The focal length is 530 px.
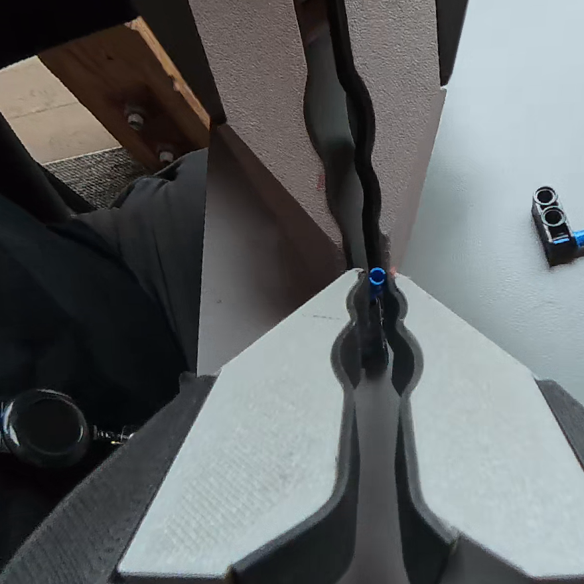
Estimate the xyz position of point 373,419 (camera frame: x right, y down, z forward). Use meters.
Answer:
(0.026, 0.039, 0.156)

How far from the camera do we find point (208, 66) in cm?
14.0

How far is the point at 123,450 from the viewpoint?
0.277 feet

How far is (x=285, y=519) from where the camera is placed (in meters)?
0.069

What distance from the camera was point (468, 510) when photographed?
0.067 m

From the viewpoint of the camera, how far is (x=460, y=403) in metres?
0.085

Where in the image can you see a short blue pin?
[376, 277]

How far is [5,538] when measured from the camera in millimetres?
197

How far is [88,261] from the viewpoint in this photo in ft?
1.028

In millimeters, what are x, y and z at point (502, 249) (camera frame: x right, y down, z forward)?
(69, -13, 165)

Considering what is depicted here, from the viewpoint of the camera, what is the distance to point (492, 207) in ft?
0.564
